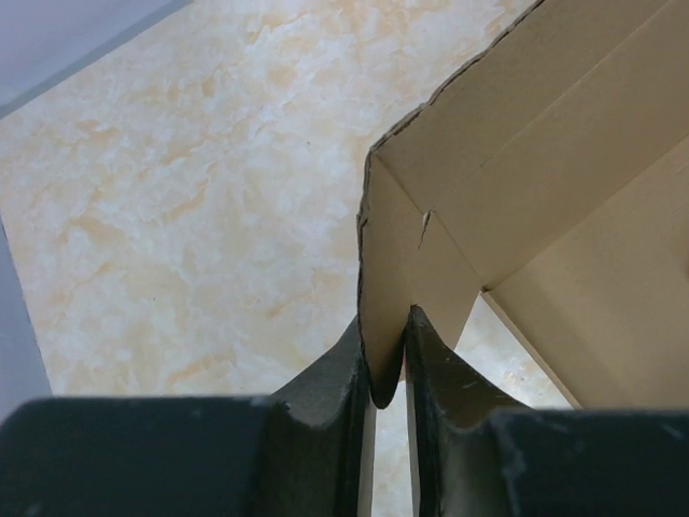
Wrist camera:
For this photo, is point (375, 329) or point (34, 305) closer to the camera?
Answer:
Point (375, 329)
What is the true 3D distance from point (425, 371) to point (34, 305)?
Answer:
Approximately 20.1 inches
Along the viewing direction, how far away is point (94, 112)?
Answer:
Approximately 19.2 inches
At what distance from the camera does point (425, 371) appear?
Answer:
Approximately 3.5 inches
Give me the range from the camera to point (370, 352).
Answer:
Approximately 4.2 inches
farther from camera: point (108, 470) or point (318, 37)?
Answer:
Point (318, 37)
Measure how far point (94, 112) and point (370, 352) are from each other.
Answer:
Approximately 19.1 inches
